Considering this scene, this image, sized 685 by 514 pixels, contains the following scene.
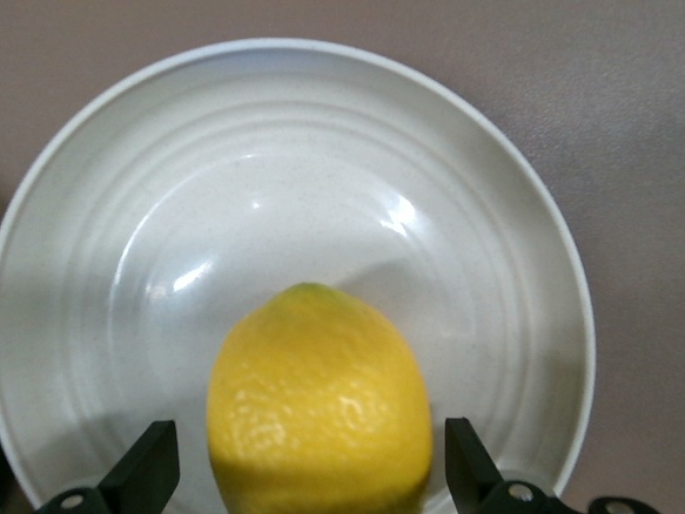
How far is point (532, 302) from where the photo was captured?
14.1 cm

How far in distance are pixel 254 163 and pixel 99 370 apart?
96 mm

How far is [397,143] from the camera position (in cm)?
14.5

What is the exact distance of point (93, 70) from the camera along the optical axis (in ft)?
0.559

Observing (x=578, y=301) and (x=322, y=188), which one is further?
(x=322, y=188)

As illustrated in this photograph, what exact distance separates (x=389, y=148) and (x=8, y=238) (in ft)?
0.431

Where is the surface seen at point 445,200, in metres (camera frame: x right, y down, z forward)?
(0.033, -0.018, 0.146)

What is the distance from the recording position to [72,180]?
0.155 metres

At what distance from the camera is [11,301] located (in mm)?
157

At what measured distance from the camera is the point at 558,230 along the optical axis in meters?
0.130

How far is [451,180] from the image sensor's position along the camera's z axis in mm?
144

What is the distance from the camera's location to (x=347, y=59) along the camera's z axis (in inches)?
5.23

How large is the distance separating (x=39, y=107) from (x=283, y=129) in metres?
0.101

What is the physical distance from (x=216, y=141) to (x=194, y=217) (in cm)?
2.8

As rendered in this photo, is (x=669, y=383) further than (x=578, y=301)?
Yes

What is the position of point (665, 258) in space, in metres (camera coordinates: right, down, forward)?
(0.108, 0.001, 0.151)

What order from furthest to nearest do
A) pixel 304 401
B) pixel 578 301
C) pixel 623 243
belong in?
1. pixel 623 243
2. pixel 578 301
3. pixel 304 401

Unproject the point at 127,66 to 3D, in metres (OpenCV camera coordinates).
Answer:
(-0.080, -0.071, 0.169)

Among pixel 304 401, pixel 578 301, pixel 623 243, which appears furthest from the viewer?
pixel 623 243

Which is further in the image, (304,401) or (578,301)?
(578,301)

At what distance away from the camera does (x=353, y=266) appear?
156 mm

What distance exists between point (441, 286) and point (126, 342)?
0.116 meters

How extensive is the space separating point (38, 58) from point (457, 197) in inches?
6.52
